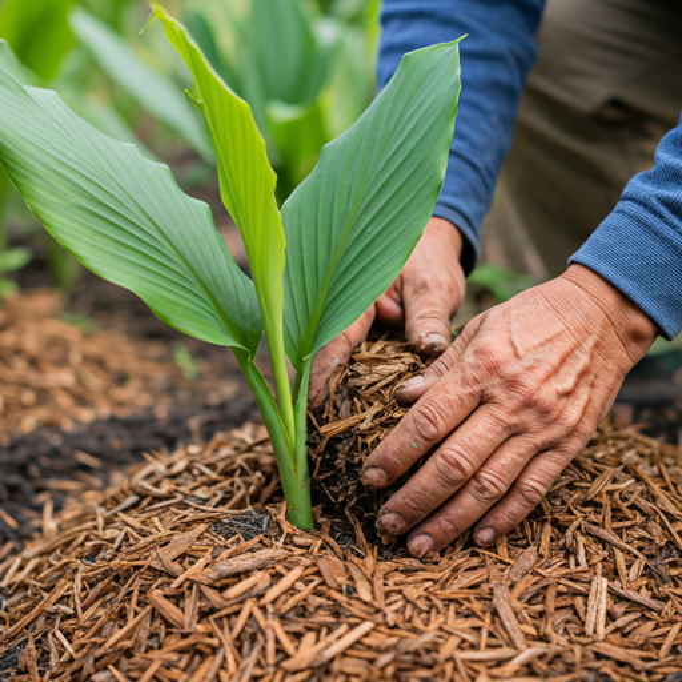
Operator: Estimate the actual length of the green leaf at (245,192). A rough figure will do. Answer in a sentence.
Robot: I'd put the green leaf at (245,192) at 250 mm.
